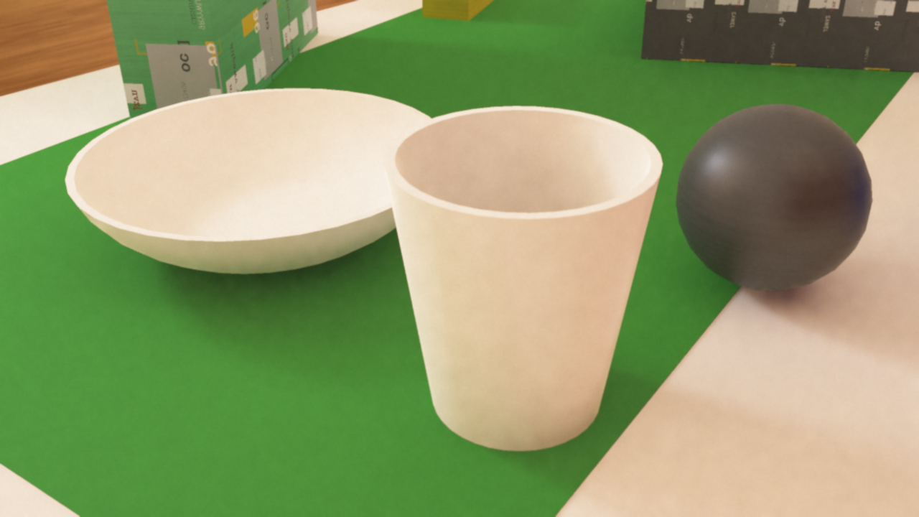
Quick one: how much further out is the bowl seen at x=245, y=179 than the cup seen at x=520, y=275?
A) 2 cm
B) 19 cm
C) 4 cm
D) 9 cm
B) 19 cm
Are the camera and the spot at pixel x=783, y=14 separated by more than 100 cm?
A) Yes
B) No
B) No
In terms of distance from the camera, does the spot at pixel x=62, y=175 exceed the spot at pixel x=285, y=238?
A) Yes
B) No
A) Yes
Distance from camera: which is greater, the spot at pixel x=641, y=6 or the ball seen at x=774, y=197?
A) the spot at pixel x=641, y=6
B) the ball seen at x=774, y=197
A) the spot at pixel x=641, y=6
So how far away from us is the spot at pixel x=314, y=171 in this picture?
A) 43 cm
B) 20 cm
A) 43 cm
